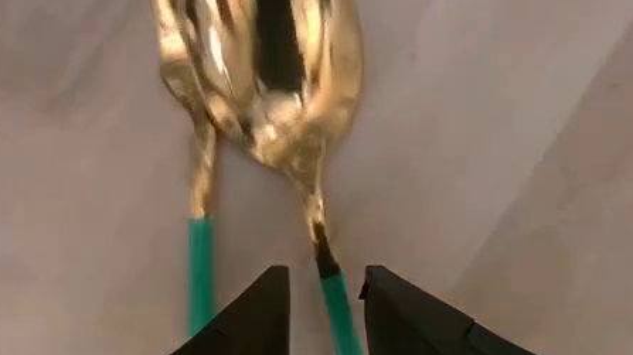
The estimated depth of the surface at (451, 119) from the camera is 12.1 cm.
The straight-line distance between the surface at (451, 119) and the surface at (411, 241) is 3.3 cm.
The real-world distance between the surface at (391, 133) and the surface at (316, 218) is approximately 2.9 cm.
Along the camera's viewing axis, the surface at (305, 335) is 11.4 cm out.
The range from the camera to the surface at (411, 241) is 11.8 cm.
